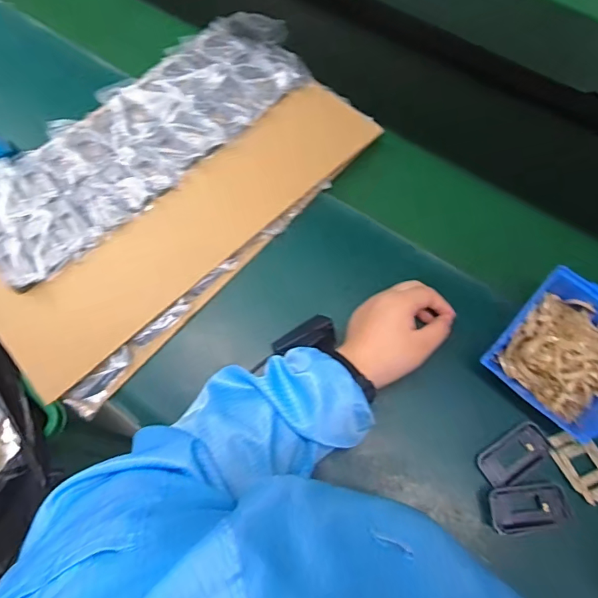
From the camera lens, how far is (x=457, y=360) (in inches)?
19.35

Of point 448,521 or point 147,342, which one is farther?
point 147,342

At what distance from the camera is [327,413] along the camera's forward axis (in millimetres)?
401

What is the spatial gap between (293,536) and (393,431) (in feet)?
0.797

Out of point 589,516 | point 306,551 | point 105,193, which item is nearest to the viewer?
point 306,551

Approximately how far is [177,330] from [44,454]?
0.861ft

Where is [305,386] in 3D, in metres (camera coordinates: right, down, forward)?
(0.006, 0.079, 0.408)

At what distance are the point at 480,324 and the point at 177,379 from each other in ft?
1.137

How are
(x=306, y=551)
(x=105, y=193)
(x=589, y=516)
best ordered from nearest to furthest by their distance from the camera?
1. (x=306, y=551)
2. (x=589, y=516)
3. (x=105, y=193)

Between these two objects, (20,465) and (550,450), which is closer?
(550,450)

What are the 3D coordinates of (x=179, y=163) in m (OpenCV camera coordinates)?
(-0.153, -0.173, 0.573)

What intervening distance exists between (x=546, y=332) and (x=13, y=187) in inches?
25.45

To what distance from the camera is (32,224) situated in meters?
0.542

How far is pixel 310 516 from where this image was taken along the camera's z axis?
0.276 m

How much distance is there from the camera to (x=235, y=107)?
1.959 ft

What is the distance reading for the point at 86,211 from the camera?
0.548 m

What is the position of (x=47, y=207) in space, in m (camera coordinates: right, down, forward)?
(-0.307, -0.112, 0.549)

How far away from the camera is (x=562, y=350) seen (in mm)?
451

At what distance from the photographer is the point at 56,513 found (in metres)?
0.330

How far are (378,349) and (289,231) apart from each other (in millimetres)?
188

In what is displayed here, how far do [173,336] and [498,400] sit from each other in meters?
0.366

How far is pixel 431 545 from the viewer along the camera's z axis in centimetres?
31.8

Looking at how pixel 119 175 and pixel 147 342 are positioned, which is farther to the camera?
pixel 119 175
